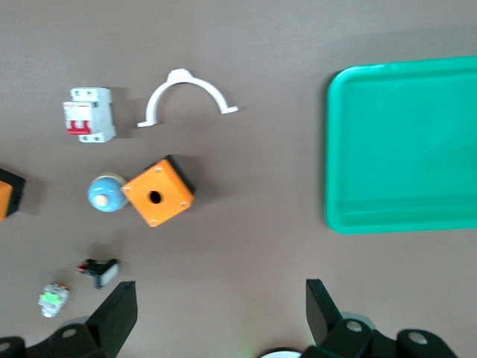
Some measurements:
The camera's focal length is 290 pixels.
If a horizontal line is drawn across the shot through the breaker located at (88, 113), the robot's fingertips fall below it.
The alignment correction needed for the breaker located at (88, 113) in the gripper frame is 0.199 metres left and 0.124 metres up.
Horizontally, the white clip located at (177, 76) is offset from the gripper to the left.
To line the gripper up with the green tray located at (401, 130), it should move 0.265 metres right and 0.103 metres up.
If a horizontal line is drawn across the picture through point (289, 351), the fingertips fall above it.
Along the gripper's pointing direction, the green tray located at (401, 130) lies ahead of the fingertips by 0.295 metres.
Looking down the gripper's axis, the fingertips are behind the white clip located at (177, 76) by 0.276 metres.
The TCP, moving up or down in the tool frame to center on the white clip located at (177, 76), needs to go 0.179 metres up.
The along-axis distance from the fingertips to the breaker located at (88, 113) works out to 0.253 metres.
